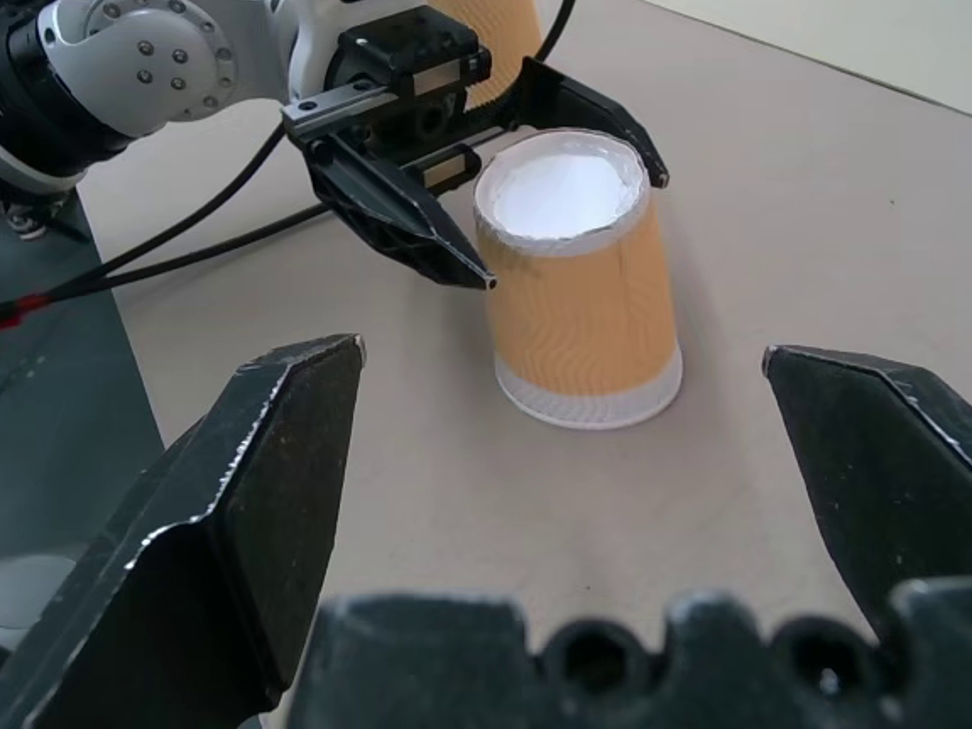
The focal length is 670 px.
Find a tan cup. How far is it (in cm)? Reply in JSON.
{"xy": [568, 230], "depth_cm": 19.4}
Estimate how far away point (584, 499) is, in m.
0.220
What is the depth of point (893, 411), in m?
0.072
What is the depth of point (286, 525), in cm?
7.0
